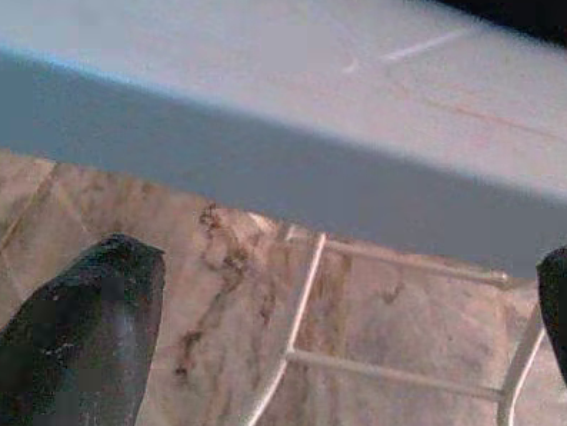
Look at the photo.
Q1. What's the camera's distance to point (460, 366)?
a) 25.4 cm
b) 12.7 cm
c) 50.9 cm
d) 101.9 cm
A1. d) 101.9 cm

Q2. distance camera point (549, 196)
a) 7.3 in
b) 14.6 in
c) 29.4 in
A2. a) 7.3 in

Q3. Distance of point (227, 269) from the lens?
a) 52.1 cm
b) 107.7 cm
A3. b) 107.7 cm

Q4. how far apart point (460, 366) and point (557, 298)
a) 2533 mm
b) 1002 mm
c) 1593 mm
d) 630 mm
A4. b) 1002 mm

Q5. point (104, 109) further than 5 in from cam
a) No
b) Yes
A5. b) Yes

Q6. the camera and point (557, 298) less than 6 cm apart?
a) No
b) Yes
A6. a) No

